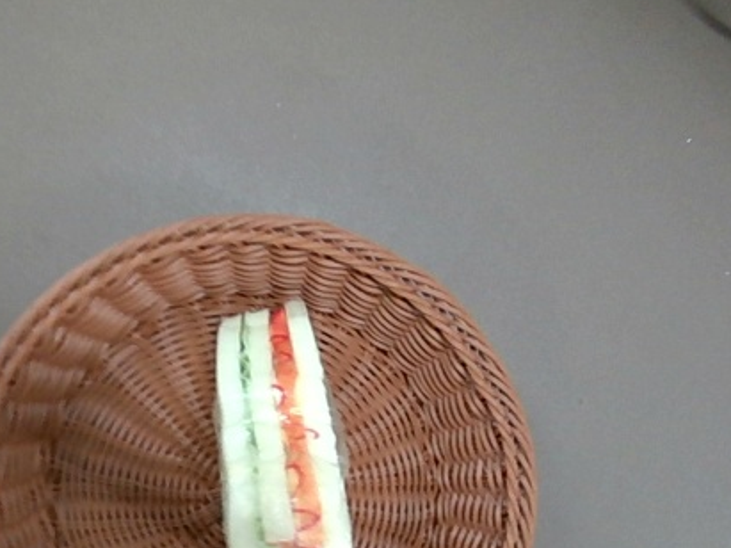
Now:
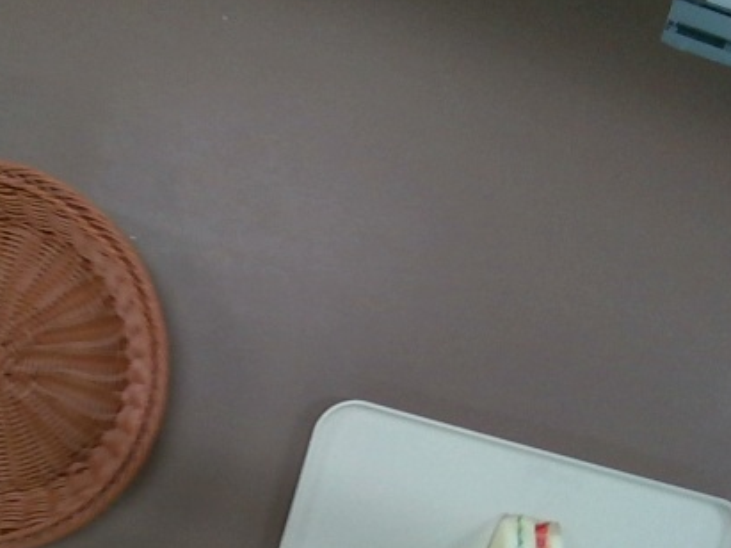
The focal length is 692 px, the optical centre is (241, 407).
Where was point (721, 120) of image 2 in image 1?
out of view
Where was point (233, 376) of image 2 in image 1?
out of view
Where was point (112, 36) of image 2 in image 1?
[540, 117]
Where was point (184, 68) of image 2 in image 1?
[616, 188]
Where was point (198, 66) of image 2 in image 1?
[635, 191]
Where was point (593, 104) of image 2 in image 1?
out of view
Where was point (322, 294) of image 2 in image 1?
[690, 527]
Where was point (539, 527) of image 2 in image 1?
out of view
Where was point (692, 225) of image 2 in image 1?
out of view
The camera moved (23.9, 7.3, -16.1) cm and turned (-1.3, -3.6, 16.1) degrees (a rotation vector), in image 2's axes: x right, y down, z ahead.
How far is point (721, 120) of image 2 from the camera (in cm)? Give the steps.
Same point in image 1: out of view, so can't triangulate
Depth by eye ≈ 54.3 cm
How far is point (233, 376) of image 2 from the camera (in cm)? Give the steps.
Same point in image 1: out of view, so can't triangulate
Depth by eye ≈ 56.5 cm
